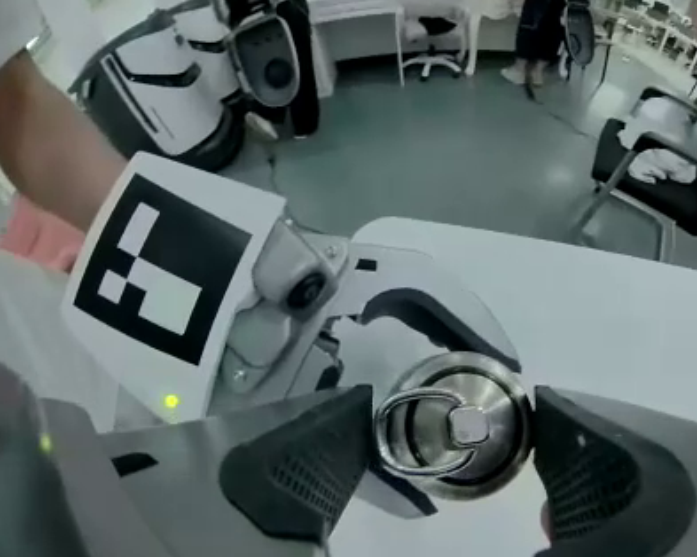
[request] How far into the scene is the round metal lid at (451, 426), counting from the camera (cm)?
[reply] 8 centimetres
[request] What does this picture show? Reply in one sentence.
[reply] A gripper's dark jaws are closed around a round metal object with a ring on top, above a white table, with another gripper-like device beside it.
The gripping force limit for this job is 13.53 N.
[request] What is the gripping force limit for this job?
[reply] The gripping force limit is 13.53 N.
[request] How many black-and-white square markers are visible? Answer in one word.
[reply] One
[request] What is the distance between the round metal lid at (451, 426) and point (307, 176), measured point to point (cm)?
[reply] 193 centimetres
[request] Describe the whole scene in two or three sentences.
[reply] In the foreground, dark gripper jaws hold a shiny metal lid with a ring over a white table, next to a device carrying a black-and-white marker. Someone's arm is visible on the left. Behind the table is a room with a greenish floor, chairs, desks and people standing in the background.
[request] Find the distance between point (444, 467) and the camera. (Unit: cm)
[reply] 8 centimetres
[request] Measure the straight-line distance from point (454, 424) to point (623, 371). (Unit: cm)
[reply] 23 centimetres
